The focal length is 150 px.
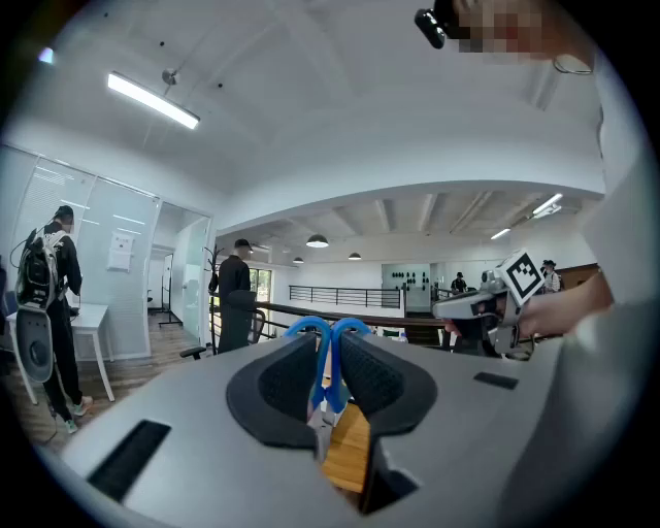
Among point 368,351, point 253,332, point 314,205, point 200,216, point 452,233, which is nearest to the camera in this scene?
point 368,351

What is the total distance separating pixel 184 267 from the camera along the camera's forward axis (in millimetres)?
2559

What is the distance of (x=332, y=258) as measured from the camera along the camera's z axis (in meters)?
6.808

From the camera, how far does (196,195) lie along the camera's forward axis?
2.065m

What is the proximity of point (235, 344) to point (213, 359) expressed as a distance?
152.0cm

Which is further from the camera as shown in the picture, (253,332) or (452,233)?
(452,233)

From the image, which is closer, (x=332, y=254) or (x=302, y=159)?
(x=302, y=159)

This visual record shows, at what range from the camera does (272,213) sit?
1932 millimetres

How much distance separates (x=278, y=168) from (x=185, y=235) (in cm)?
262.5

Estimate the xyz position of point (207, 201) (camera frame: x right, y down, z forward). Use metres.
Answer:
(-2.160, -1.040, 2.268)

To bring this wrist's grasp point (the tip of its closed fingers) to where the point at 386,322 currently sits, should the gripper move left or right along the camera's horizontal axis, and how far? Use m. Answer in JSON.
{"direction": "right", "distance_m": 0.472}

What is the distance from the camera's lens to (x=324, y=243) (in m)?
3.538

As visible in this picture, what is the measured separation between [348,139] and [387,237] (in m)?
5.166

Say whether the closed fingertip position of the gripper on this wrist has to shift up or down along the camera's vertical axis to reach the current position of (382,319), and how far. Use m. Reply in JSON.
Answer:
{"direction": "down", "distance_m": 0.455}

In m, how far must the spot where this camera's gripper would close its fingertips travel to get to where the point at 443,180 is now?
1.625

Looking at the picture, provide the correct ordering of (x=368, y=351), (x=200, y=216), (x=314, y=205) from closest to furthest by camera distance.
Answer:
(x=368, y=351)
(x=314, y=205)
(x=200, y=216)

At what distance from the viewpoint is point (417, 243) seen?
584.5 centimetres

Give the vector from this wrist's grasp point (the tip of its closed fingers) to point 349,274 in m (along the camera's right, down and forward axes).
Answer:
(0.893, 0.621, 6.716)

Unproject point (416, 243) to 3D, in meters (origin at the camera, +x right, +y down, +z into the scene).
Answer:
(3.579, -0.649, 5.861)

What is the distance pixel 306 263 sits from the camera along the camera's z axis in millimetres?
7411

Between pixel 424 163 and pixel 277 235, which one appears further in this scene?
pixel 277 235

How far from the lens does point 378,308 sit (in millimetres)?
6174

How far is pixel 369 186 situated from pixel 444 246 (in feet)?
19.124

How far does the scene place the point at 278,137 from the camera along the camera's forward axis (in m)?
2.101

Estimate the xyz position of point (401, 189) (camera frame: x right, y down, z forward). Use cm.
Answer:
(68.9, -66.8, 131.7)

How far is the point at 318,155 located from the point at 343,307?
6.148 m

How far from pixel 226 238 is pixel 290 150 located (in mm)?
2976
